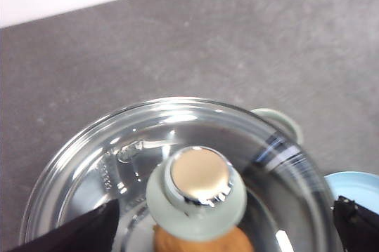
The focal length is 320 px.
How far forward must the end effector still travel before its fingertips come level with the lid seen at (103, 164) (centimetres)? 14.5 cm
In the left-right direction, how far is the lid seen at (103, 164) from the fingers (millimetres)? 110 mm left
